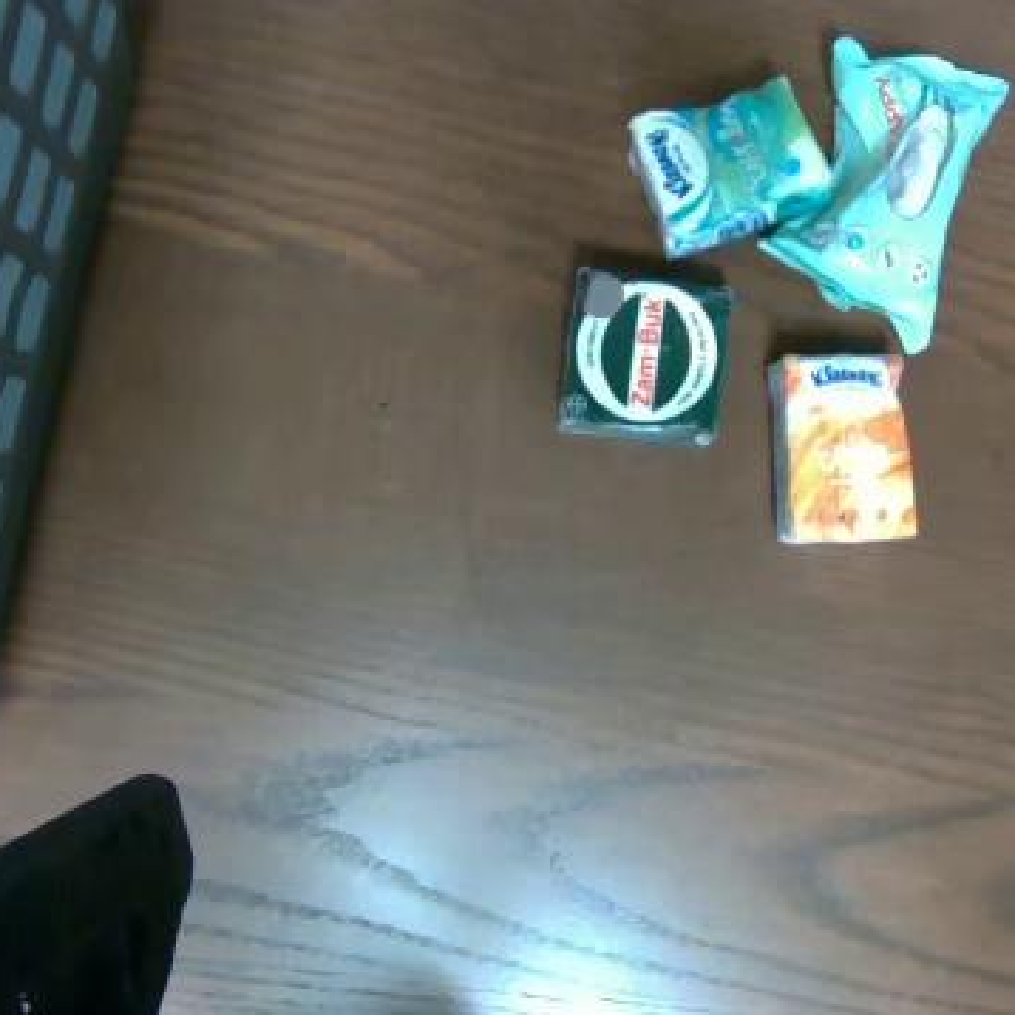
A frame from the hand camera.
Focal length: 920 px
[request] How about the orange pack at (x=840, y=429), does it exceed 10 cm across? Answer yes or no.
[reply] No.
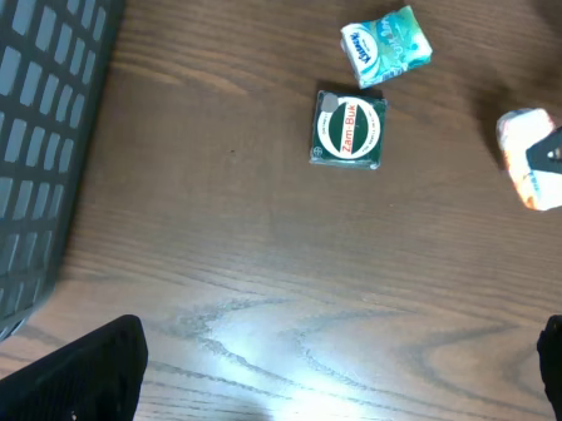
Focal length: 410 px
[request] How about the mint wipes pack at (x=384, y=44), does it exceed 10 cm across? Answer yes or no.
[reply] No.
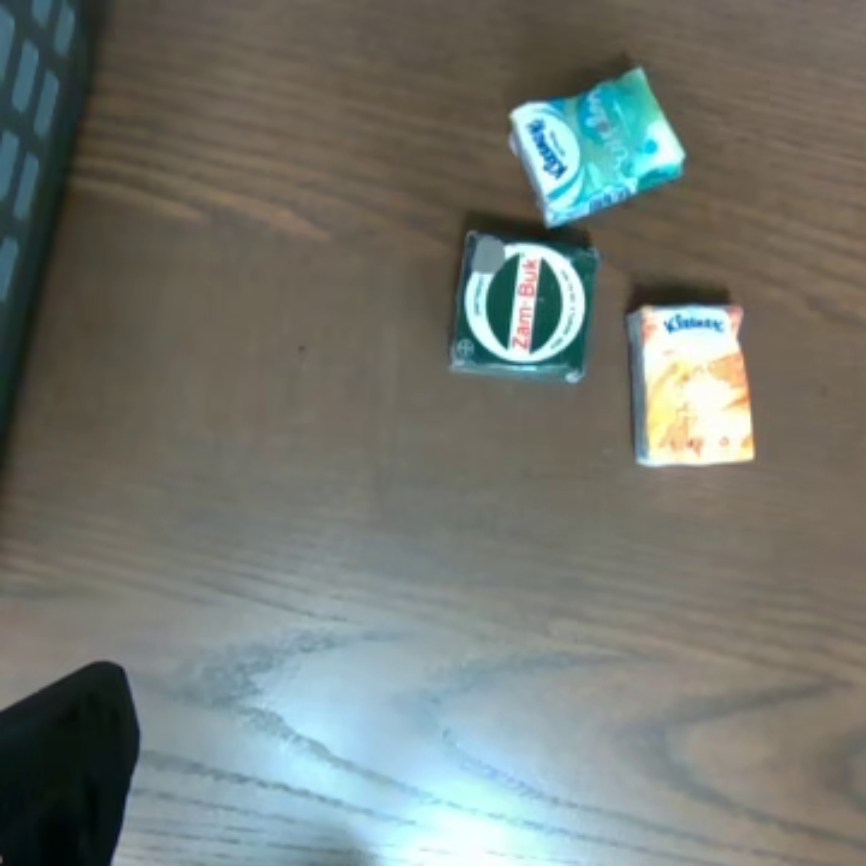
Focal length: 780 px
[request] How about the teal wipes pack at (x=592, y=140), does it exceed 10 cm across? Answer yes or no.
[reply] No.
